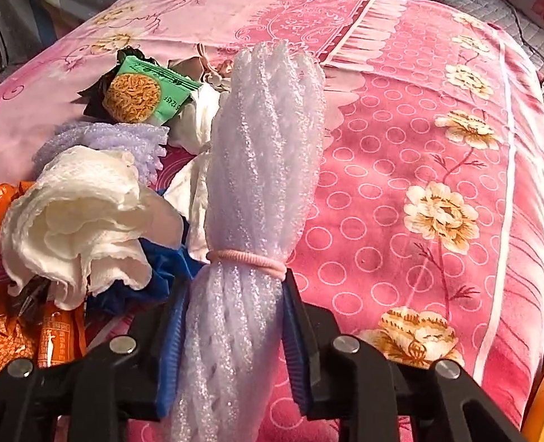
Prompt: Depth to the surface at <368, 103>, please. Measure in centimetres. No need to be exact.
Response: 25 centimetres

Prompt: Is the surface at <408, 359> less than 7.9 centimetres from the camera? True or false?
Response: False

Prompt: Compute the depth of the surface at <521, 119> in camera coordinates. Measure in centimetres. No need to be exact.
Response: 25 centimetres

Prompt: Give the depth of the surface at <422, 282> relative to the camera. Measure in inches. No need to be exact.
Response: 6 inches

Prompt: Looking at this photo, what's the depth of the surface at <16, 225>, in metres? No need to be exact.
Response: 0.09 metres

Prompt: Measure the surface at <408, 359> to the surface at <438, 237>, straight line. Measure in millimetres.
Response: 72 millimetres

